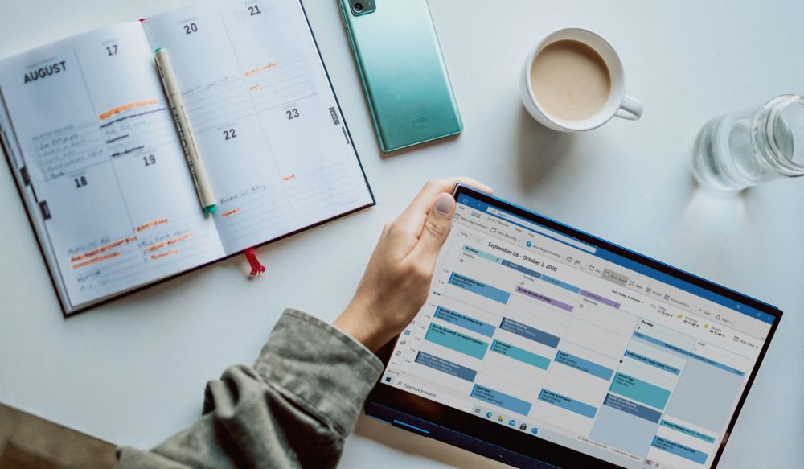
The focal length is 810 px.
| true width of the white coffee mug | 0.091 m |
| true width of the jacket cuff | 0.091 m |
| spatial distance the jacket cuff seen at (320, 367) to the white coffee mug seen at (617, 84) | 0.366 m |
